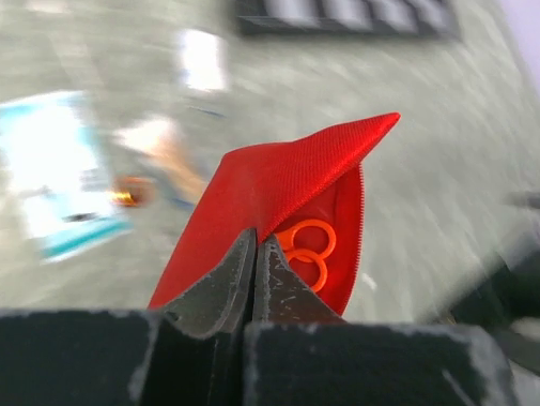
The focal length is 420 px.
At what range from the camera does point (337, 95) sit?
1.483ft

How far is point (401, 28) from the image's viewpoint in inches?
19.01

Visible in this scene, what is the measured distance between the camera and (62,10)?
0.341 meters

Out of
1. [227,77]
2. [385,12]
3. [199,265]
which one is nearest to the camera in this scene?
[199,265]

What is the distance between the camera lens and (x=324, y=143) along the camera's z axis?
18.2cm

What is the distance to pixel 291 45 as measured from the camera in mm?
435

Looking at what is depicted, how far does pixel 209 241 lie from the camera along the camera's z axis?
0.584ft

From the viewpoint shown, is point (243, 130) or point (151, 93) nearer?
point (151, 93)

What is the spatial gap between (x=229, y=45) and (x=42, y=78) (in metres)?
0.169

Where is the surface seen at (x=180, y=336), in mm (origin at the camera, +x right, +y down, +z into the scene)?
(-9, 13, 41)

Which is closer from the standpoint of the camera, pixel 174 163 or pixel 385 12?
pixel 174 163

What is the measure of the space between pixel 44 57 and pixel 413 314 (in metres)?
0.428

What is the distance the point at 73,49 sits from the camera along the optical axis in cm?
34.0

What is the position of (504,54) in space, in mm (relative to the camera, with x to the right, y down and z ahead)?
(347, -220, 601)

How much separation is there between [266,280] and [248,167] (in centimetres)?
10.2

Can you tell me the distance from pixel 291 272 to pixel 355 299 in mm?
340

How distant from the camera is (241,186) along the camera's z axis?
0.602 feet

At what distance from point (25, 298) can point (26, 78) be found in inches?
6.54

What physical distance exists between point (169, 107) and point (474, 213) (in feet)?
1.277

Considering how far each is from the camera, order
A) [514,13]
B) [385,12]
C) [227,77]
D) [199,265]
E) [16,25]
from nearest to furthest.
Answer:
1. [199,265]
2. [16,25]
3. [227,77]
4. [385,12]
5. [514,13]

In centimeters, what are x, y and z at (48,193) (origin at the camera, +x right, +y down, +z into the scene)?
(-16.4, -0.7, 31.1)

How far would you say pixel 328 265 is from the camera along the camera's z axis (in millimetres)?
221

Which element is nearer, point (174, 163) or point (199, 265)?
point (199, 265)
